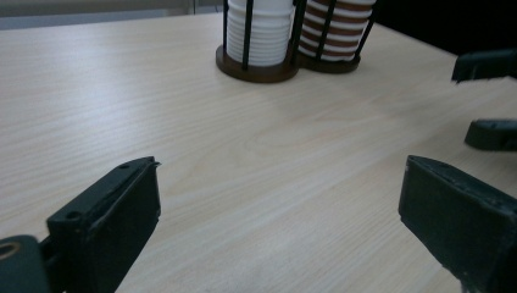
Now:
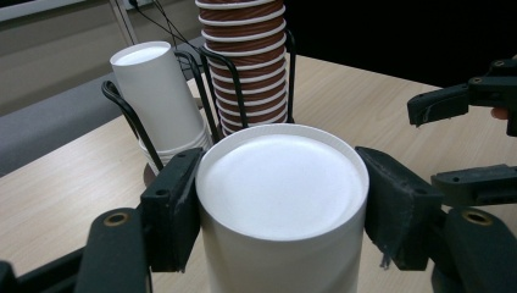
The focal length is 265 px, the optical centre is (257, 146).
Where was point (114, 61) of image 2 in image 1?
out of view
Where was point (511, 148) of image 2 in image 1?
out of view
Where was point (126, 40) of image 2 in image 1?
out of view
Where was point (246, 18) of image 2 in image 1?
out of view
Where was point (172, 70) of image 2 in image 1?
out of view
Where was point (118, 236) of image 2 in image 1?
on the gripper
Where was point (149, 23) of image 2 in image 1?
out of view
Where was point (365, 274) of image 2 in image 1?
hidden
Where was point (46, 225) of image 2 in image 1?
[123, 62]
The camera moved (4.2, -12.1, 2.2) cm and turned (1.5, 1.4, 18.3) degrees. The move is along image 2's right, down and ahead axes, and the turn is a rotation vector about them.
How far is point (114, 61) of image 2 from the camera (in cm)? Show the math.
Match in image 1: out of view, so can't triangulate
Estimated depth ≈ 22.4 cm
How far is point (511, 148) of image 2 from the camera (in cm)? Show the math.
Match in image 1: out of view, so can't triangulate
Estimated depth ≈ 29.2 cm
